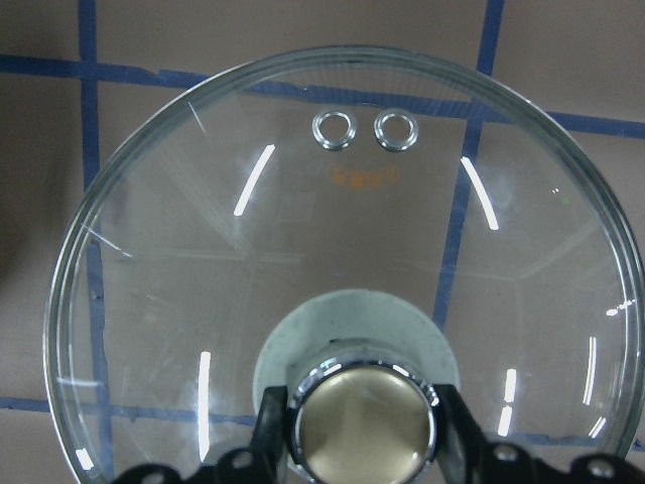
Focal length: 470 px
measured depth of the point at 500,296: 32 centimeters
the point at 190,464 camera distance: 32 centimeters
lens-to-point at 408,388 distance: 13 centimeters
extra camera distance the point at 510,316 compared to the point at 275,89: 7 centimeters
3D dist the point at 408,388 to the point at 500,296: 21 centimeters
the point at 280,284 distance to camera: 30 centimeters
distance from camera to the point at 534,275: 31 centimeters
